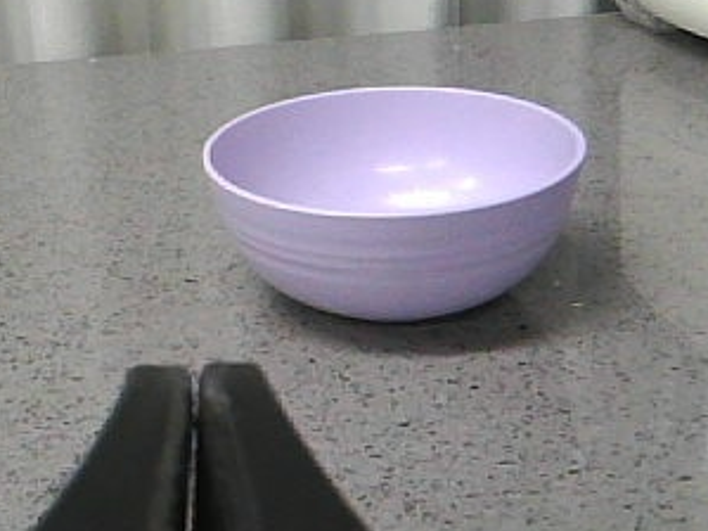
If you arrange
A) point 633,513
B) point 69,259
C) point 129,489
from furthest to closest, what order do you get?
1. point 69,259
2. point 633,513
3. point 129,489

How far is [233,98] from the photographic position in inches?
27.26

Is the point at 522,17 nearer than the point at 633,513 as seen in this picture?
No

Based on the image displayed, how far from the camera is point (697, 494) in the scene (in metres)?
0.340

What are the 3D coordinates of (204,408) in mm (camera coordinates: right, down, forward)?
(-13, 13, 106)

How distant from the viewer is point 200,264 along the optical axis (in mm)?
477

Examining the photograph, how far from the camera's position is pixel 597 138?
600 millimetres

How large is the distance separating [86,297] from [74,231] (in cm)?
6.8

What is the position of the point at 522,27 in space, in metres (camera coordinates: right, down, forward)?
(0.113, -0.161, 0.809)

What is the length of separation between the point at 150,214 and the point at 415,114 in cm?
13.0

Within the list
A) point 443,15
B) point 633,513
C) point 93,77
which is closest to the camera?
point 633,513

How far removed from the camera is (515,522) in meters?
0.329

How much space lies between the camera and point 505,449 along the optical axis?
0.359 metres

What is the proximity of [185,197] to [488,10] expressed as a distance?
1.294 ft

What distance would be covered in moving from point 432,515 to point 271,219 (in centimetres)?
10.8

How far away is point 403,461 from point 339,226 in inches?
2.88

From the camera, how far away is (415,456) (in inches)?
14.00

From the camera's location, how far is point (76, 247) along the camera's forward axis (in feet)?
1.631

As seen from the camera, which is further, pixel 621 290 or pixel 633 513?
pixel 621 290

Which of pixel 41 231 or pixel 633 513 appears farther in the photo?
pixel 41 231

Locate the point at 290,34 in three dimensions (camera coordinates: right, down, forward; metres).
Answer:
(-0.044, -0.164, 0.830)

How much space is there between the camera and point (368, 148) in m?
0.484

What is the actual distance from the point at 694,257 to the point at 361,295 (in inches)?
5.91
